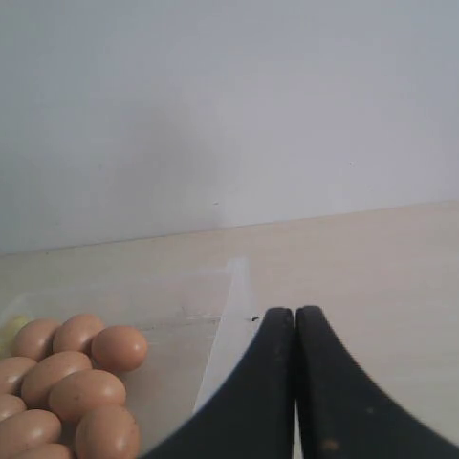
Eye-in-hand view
The brown eggs lies ahead of the gripper tips, along the gripper axis, by 0.210 meters.
